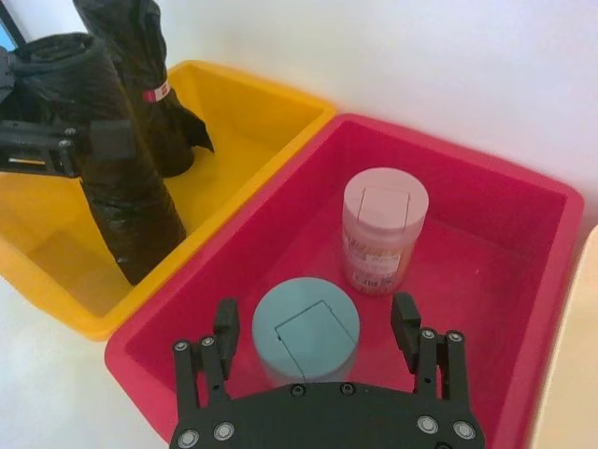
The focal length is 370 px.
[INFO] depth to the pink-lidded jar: 8.1 inches
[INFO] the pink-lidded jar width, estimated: 1.8 inches
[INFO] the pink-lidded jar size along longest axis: 3.4 inches
